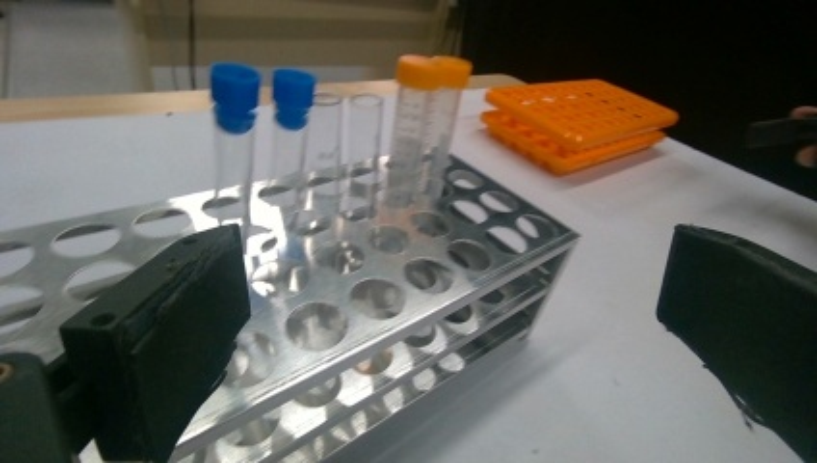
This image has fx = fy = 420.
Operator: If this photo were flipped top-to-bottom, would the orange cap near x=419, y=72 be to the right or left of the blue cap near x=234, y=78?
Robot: right
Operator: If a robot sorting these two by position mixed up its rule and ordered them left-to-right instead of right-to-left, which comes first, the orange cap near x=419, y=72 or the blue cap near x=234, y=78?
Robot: the blue cap
